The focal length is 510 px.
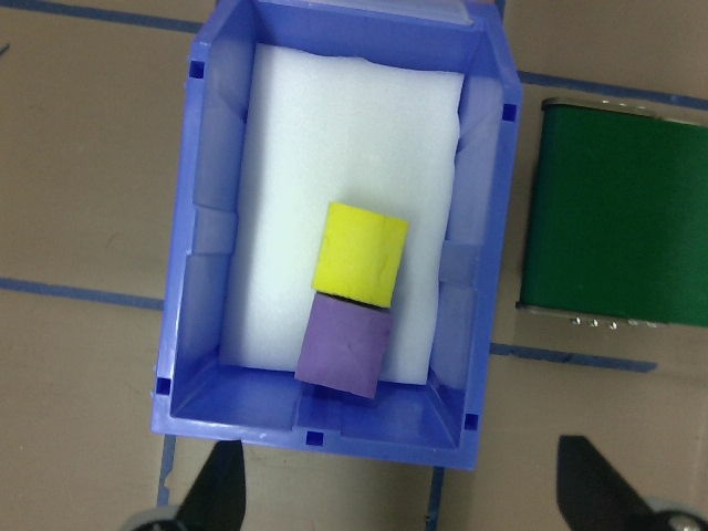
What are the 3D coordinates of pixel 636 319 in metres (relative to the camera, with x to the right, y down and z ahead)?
(0.209, 0.040, 0.385)

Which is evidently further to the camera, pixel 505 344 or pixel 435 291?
pixel 505 344

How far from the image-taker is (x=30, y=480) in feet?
1.479

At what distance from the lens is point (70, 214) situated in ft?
1.455

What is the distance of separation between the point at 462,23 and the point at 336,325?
0.241 m

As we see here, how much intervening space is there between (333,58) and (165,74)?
149 millimetres

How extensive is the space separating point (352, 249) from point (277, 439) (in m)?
0.136

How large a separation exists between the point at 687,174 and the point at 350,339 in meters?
0.281

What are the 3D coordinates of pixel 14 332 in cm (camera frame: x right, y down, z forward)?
(-30.0, 5.8, 44.6)

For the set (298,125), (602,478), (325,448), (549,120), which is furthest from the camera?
(298,125)

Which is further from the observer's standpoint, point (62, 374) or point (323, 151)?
point (62, 374)

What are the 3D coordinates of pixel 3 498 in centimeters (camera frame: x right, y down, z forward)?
(-31.5, 20.6, 45.1)

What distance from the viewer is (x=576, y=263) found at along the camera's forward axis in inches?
15.08

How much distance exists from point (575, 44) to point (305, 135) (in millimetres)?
251

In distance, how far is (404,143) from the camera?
1.371 ft

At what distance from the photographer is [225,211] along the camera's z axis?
0.379 metres

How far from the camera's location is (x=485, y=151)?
34.0 cm

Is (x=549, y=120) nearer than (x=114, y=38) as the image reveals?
Yes

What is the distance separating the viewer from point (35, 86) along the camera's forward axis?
43.9 cm

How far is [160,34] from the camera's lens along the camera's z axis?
0.440 m

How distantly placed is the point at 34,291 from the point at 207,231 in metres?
0.215

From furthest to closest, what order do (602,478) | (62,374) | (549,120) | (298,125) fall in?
(62,374)
(298,125)
(549,120)
(602,478)

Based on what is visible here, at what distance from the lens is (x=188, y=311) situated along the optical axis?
32.7cm
